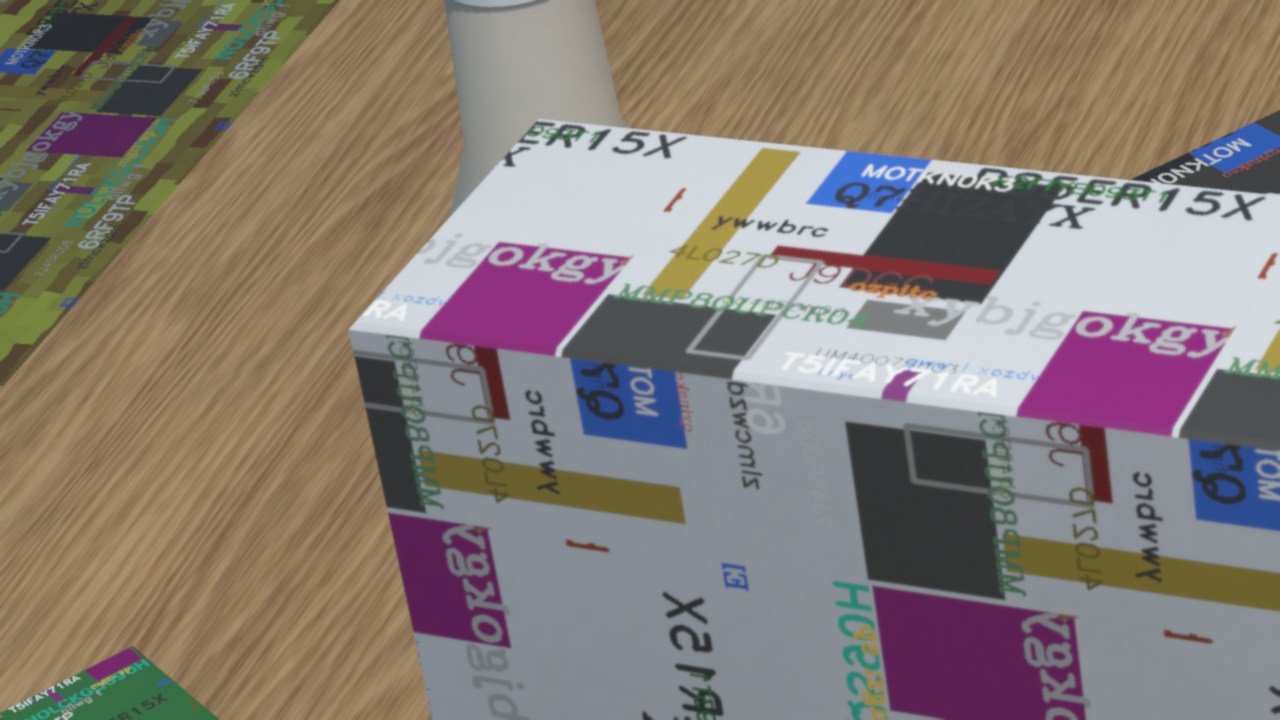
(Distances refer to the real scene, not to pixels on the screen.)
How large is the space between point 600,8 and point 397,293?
0.723 metres

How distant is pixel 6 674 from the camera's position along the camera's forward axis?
104.8 centimetres

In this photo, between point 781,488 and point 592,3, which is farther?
point 592,3

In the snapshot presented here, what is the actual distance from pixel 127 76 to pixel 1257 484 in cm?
253.7

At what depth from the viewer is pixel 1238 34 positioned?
1.229m

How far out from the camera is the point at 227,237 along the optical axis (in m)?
1.215

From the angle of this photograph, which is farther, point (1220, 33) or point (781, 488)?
point (1220, 33)

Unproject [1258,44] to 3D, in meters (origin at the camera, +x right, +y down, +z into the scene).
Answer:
(0.174, -0.089, 1.222)

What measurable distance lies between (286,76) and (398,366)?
2.371 feet

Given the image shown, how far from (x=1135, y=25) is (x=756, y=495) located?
0.700 meters

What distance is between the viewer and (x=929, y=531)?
0.554 meters

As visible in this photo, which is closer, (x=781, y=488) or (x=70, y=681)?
(x=781, y=488)

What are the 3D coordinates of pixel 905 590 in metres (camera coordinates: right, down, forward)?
(0.034, 0.030, 0.561)

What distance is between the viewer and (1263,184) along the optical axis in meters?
1.048

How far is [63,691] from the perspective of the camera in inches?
40.00

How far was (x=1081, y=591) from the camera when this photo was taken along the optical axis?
0.548 m

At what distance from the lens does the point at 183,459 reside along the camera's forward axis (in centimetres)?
111.9

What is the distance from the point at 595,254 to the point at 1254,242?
8.9 centimetres

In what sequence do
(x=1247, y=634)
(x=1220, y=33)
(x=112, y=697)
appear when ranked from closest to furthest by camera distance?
(x=1247, y=634), (x=112, y=697), (x=1220, y=33)

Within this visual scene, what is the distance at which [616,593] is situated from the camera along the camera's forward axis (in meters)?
0.584

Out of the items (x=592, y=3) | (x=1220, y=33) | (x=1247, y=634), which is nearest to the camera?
(x=1247, y=634)

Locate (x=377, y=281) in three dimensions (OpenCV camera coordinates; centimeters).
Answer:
(-7.2, -2.1, 118.2)

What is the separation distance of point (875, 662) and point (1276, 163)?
50.9cm
